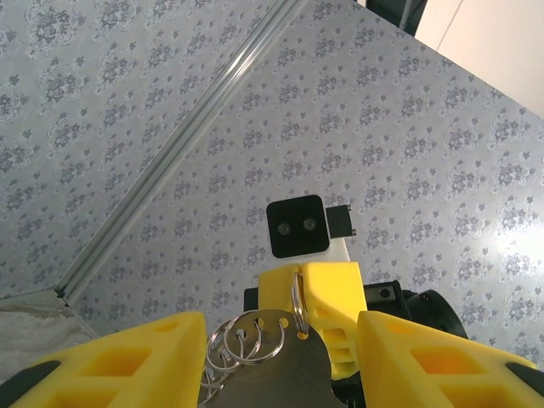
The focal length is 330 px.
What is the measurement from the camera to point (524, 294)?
63.2 cm

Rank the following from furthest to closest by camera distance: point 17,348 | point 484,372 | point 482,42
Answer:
point 482,42
point 17,348
point 484,372

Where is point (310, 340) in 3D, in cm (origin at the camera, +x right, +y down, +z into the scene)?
(1.3, 5.2, 12.8)

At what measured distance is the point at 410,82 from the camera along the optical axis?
0.697 metres

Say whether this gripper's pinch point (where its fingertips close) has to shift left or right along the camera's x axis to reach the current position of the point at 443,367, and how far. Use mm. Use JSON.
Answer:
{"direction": "right", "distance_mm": 35}

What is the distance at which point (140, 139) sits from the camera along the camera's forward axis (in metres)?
0.683

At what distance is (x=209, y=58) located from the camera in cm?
68.5

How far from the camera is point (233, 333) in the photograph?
5.09 inches

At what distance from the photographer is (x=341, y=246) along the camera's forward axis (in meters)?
0.236

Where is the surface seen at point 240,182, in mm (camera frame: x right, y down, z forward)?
(-79, -50, 757)

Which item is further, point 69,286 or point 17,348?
point 69,286

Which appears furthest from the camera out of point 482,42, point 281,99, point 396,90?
point 482,42

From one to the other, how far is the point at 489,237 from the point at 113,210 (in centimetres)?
80.7

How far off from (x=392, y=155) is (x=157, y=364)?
2.290 feet

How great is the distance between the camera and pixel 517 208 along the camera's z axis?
64.3 cm

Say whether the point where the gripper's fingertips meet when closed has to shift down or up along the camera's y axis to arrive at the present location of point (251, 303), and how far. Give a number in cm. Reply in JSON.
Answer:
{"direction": "down", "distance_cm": 2.9}

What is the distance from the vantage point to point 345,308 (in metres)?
0.138

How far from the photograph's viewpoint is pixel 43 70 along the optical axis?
0.437 m

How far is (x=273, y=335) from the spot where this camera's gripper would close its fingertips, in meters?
0.039

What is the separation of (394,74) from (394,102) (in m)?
0.061

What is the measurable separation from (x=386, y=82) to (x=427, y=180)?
0.739 ft

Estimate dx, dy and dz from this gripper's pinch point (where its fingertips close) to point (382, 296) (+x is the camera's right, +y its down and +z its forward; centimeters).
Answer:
(6.7, 2.3, 11.9)

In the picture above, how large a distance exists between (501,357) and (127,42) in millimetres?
591

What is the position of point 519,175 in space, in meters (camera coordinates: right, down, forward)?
(0.477, -0.057, 0.645)

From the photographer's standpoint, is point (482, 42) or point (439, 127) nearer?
point (439, 127)

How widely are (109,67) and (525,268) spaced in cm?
82.0

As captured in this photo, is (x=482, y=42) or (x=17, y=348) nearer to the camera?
(x=17, y=348)
